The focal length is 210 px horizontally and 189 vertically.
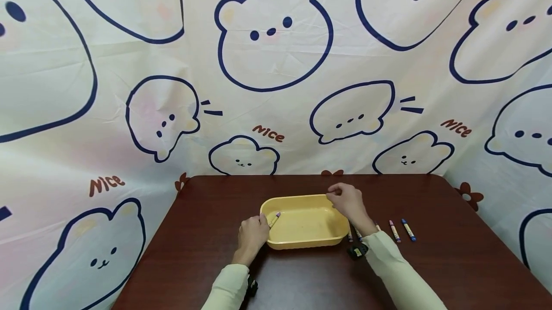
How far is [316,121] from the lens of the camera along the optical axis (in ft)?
2.096

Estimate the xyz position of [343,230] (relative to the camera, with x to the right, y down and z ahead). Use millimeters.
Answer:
(205, 253, 618)

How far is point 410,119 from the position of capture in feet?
2.139

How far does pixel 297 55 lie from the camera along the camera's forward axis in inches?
20.10

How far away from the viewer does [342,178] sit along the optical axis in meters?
0.814

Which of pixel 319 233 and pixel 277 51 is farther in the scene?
pixel 319 233

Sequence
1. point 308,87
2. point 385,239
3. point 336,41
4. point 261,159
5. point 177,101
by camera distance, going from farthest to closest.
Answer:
point 261,159 > point 177,101 > point 308,87 > point 336,41 > point 385,239

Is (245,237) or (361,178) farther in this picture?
(361,178)

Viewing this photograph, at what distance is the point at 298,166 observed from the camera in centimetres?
79.3

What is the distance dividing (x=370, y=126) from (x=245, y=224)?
1.718 ft

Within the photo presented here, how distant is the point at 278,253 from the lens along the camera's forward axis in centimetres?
56.0

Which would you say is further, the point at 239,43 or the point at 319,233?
the point at 319,233

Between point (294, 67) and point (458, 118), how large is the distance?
545 mm

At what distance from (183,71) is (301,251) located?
64.5cm

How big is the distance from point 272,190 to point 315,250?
0.297 metres

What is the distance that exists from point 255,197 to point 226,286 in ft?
1.241

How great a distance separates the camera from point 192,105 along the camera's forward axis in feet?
2.127

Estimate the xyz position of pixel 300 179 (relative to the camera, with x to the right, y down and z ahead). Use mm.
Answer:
(96, 109, 814)

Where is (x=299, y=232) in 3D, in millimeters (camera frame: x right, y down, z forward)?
(70, 254, 603)

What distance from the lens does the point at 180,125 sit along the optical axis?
26.43 inches

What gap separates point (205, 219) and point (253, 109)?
414 mm

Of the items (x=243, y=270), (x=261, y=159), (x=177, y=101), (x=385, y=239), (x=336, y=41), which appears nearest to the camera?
(x=385, y=239)

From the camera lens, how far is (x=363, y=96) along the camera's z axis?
61.2cm
